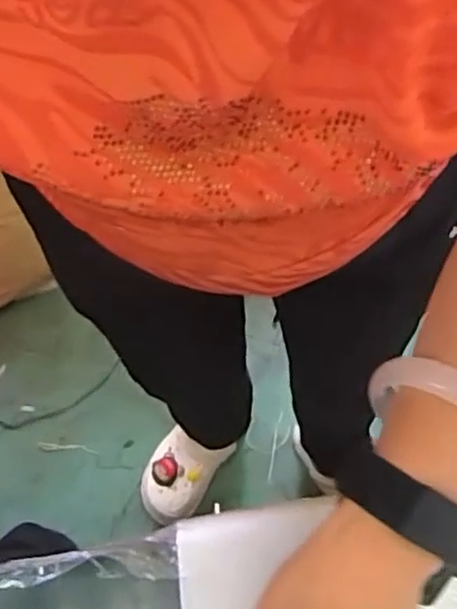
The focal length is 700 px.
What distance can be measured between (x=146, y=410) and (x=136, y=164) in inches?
37.56

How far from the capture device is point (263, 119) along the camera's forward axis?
26.1 centimetres

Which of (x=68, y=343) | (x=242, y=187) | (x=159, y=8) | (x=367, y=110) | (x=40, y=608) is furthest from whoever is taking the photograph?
(x=68, y=343)

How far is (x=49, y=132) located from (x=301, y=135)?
93 millimetres

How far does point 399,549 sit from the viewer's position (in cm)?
27.9

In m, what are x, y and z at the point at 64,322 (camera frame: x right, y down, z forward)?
(-0.293, 0.032, 1.253)

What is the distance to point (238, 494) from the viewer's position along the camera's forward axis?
44.31 inches

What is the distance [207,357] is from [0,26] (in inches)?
26.89

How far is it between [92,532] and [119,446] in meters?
0.142

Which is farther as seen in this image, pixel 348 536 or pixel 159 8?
pixel 348 536

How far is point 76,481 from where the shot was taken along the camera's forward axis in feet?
3.774

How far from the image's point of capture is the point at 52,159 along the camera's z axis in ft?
0.858

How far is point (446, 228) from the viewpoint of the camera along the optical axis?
1.707ft

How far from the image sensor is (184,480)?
107.7 cm

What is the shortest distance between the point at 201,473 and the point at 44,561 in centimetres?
69.6

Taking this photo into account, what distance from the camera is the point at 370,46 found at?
0.747 feet

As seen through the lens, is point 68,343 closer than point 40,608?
No

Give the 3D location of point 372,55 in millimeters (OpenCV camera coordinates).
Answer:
(47, -82, 231)

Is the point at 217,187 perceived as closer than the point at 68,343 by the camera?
Yes

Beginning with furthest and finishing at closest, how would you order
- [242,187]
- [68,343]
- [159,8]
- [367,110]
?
[68,343], [242,187], [367,110], [159,8]

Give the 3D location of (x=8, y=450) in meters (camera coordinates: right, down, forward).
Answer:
(-0.359, 0.238, 1.144)

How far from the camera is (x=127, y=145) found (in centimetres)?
26.9

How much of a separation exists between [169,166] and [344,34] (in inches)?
3.28
